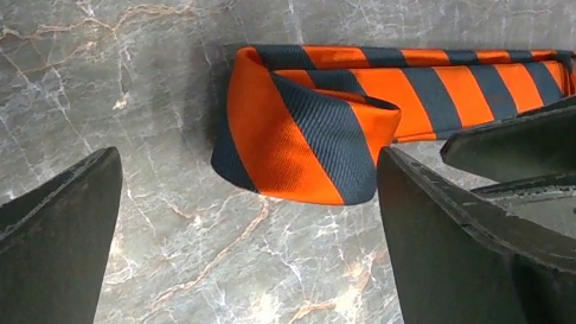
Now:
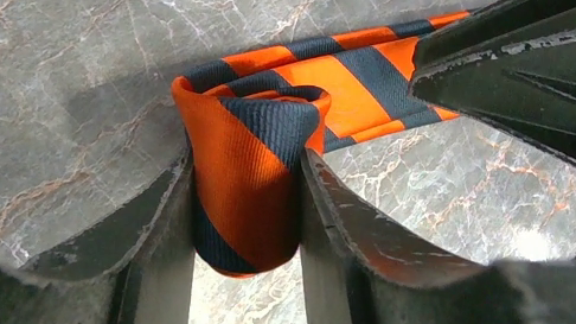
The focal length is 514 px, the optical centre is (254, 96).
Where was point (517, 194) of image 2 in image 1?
hidden
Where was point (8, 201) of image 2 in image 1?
[132, 6]
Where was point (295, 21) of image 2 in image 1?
out of view
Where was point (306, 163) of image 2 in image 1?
on the gripper
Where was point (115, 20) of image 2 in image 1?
out of view
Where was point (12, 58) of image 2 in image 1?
out of view
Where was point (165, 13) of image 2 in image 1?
out of view
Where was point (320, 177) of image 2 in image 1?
on the gripper
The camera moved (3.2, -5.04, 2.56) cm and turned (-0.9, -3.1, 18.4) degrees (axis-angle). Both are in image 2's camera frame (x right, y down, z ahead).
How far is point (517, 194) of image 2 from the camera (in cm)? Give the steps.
Same point in image 1: hidden, so can't triangulate
Depth: about 29.6 cm
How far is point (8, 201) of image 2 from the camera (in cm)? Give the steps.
Same point in image 1: (132, 6)
Lens distortion: small
With the camera's turn undone = (132, 6) rotated by (0.9, 3.1, -18.4) degrees = (137, 37)
Disparity in y = 37 - 201 = -164 px
Pixels from centre = 37 - 96 = -59 px
Depth = (focal length * move down - pixels from centre * move ahead) / disparity = (514 * (-5.04) - (-59) * 2.56) / (-164) = (-2590.56 - (-151.04)) / (-164) = -2439.52 / (-164) = 14.9 cm
